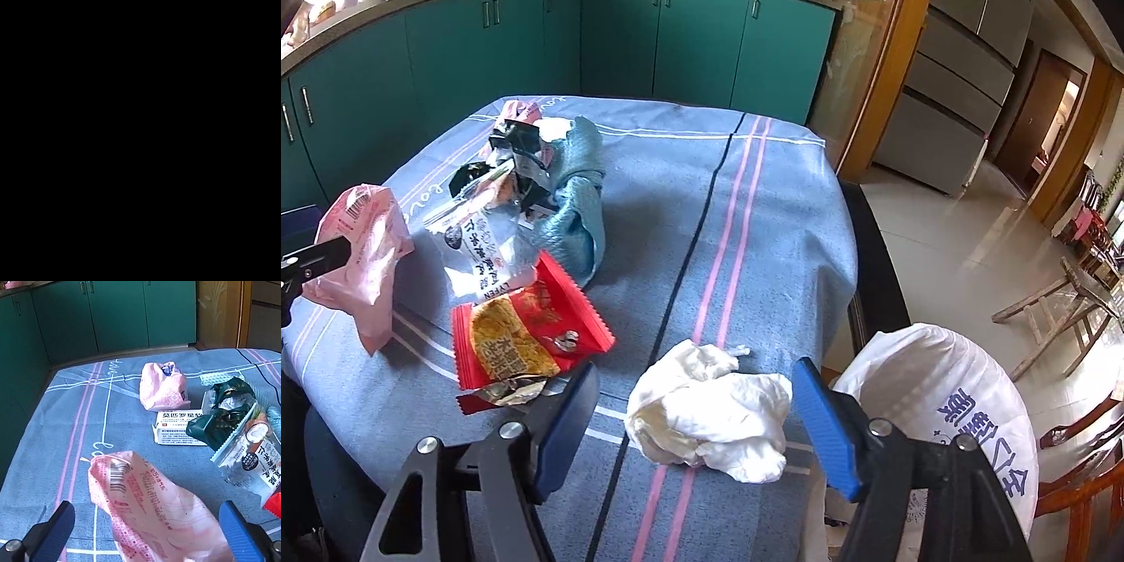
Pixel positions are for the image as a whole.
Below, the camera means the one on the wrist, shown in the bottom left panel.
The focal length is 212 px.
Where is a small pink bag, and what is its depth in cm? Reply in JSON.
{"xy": [161, 388], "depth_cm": 25.9}
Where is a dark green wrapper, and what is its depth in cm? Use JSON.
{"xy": [223, 411], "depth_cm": 19.2}
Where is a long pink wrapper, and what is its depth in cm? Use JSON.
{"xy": [154, 518], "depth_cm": 13.8}
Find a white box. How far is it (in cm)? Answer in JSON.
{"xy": [175, 429], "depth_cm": 24.2}
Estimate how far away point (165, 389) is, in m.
0.25
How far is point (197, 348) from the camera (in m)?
1.67
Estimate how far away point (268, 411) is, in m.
0.21
